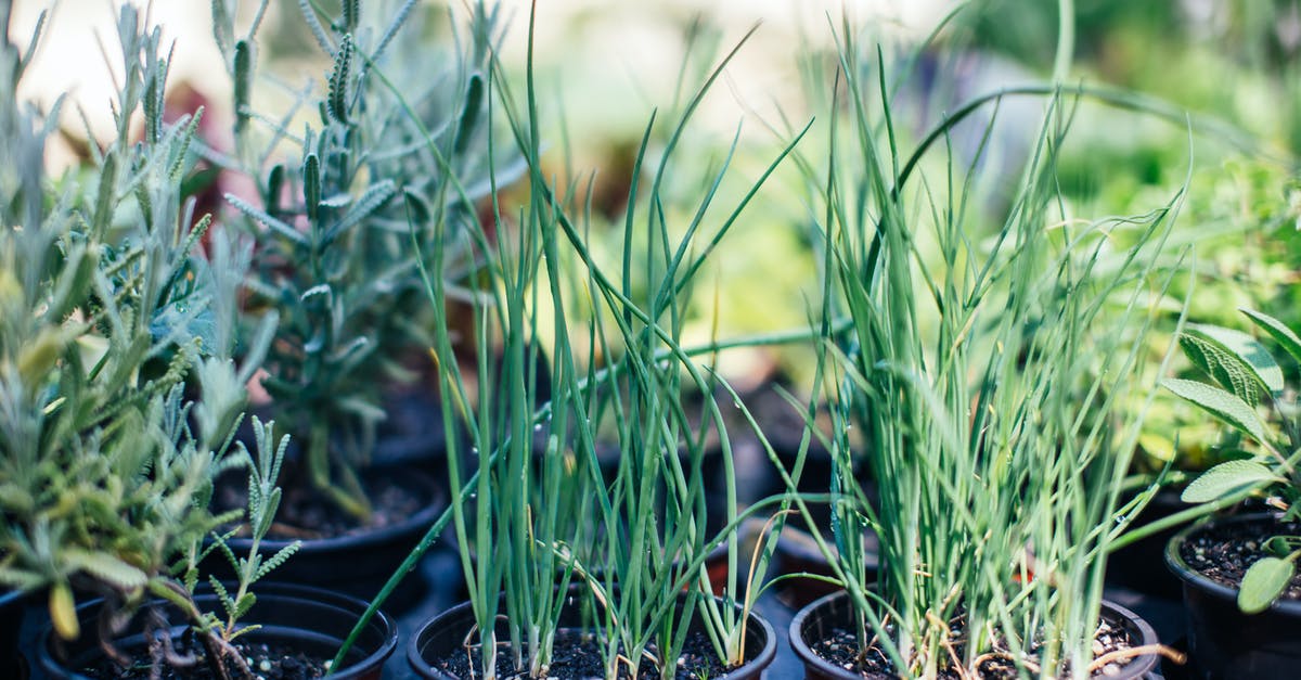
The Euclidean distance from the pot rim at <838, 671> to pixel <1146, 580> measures 20.3 cm.
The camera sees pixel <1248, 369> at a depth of 39.4 cm.
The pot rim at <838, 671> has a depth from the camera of 35.0 cm.
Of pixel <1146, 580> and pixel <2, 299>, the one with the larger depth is pixel <1146, 580>.
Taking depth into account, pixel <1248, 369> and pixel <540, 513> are 21.9 cm apart.
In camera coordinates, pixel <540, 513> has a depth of 38.5 cm.
